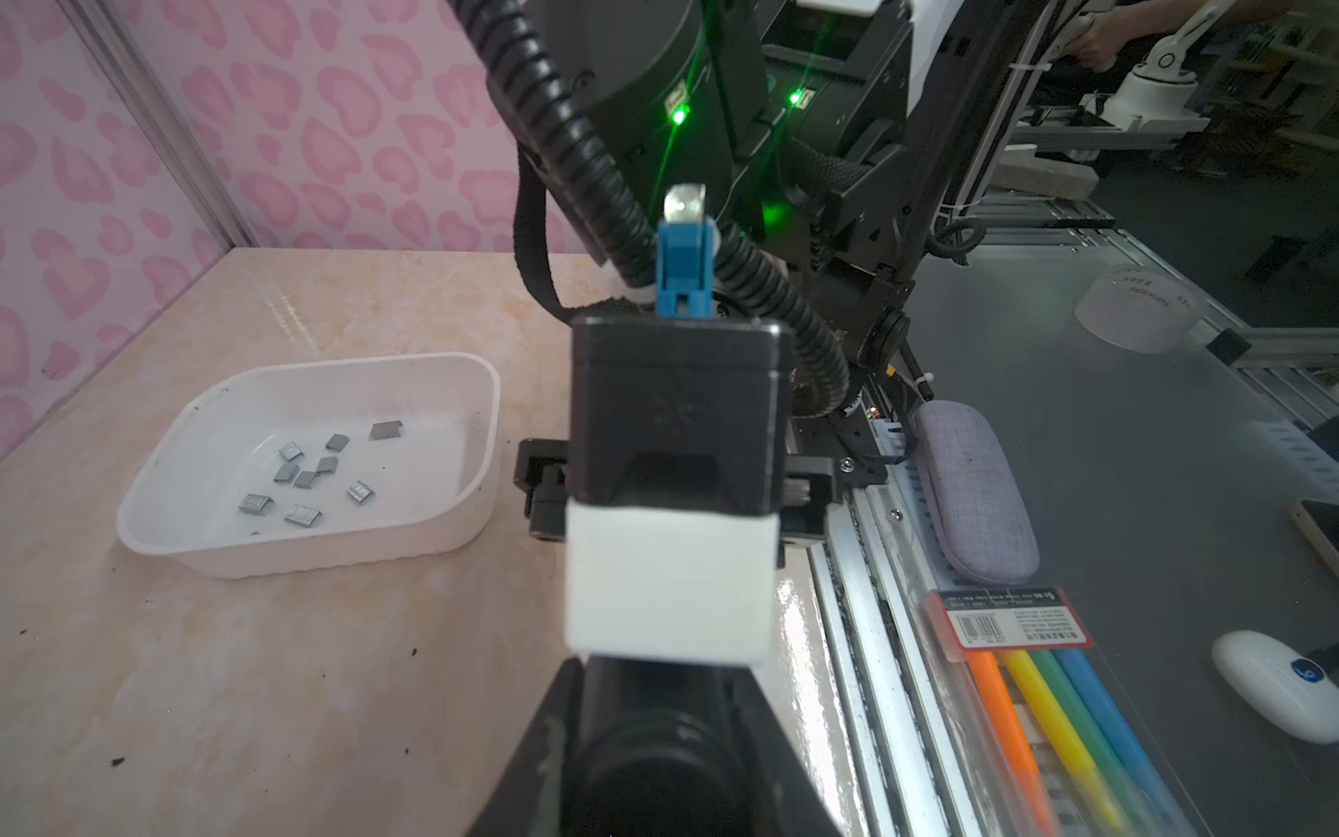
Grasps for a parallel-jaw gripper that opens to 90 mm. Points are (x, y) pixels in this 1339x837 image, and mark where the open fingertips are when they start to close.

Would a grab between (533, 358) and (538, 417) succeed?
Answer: No

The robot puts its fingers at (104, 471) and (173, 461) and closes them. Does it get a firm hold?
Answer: No

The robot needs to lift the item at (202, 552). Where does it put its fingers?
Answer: [[232, 610], [304, 521]]

